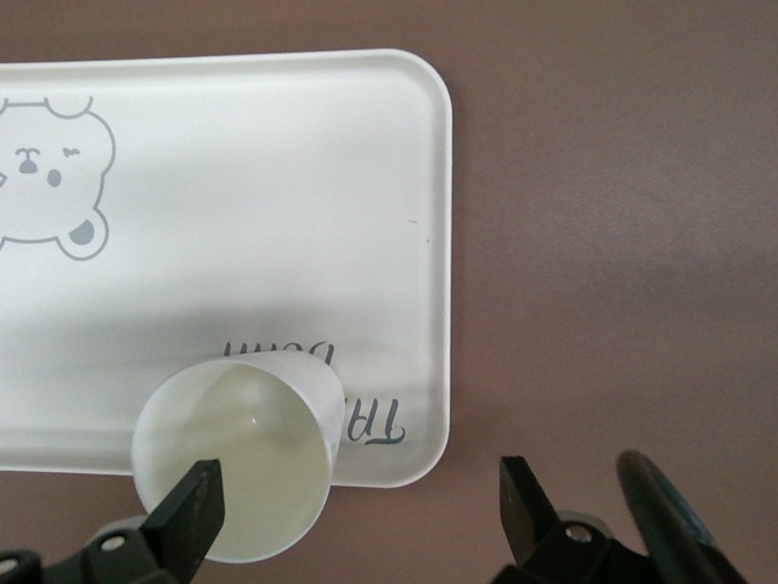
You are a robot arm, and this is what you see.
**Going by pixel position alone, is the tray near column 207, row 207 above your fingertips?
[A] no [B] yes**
B

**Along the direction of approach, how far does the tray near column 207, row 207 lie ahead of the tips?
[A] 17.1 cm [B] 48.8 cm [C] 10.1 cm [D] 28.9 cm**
C

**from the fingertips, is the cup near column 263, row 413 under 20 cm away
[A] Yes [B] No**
A

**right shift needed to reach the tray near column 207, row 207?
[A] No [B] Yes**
A

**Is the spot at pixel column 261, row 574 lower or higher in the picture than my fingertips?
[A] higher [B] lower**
B

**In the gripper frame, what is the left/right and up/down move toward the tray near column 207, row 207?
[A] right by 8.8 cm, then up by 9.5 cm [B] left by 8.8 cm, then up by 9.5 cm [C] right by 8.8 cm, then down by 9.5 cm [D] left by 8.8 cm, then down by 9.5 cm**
B

